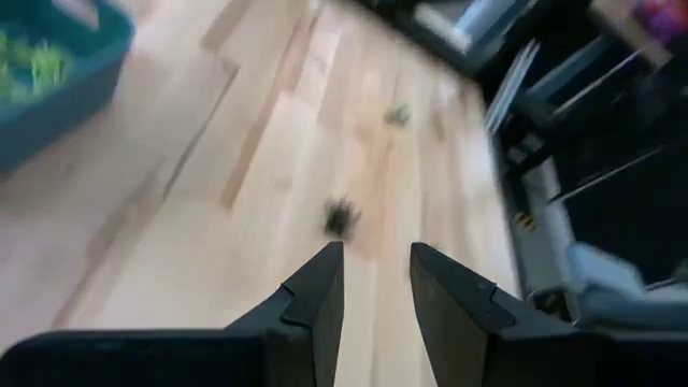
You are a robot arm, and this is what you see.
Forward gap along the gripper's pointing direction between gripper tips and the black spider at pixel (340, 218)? 18.3 centimeters
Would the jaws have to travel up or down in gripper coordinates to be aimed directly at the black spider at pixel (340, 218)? Down
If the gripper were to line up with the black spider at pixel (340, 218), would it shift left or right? Left
